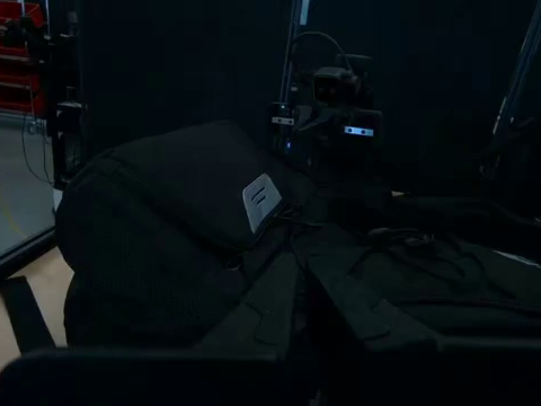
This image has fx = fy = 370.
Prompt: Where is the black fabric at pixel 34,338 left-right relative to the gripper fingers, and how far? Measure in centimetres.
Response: 21.4 centimetres left to line up with the black fabric at pixel 34,338.

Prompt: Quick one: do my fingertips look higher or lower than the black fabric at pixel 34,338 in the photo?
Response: The fingertips are higher in the photo.

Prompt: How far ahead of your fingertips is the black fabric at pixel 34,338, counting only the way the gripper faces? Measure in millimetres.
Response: Around 169 millimetres forward.

